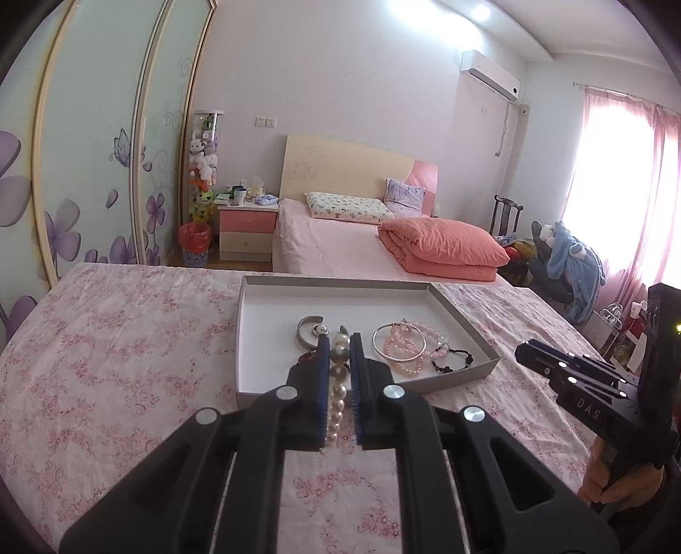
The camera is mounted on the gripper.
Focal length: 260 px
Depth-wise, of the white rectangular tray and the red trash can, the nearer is the white rectangular tray.
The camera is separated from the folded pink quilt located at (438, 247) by 49.8 inches.
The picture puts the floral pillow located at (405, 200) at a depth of 88.0 inches.
